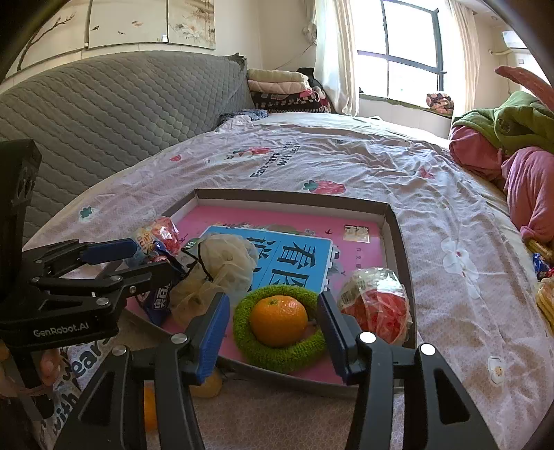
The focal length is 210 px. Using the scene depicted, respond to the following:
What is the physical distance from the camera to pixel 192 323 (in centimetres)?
8.7

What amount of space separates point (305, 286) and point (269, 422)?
4.89 inches

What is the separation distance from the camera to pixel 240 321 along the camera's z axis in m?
0.145

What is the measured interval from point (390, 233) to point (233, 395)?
22.9 centimetres

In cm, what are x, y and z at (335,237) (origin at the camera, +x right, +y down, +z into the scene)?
(7.2, -0.6, 24.6)

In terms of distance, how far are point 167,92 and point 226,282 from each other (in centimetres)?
108.2

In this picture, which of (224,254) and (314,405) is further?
(224,254)

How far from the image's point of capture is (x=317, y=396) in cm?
11.4

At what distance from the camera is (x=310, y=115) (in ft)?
4.094

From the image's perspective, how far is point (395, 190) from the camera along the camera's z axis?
1.133ft

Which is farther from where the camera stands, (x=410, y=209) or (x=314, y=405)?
(x=410, y=209)

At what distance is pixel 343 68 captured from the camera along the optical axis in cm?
168.8

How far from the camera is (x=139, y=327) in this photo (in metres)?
0.158

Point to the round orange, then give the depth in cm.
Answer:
(278, 325), 13.2 cm

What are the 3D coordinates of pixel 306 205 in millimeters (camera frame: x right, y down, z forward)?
(43, -50, 287)

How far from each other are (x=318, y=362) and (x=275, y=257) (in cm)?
12.3

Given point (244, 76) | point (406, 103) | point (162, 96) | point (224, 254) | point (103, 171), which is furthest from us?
point (406, 103)

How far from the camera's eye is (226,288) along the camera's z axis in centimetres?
16.7

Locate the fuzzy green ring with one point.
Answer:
(277,353)
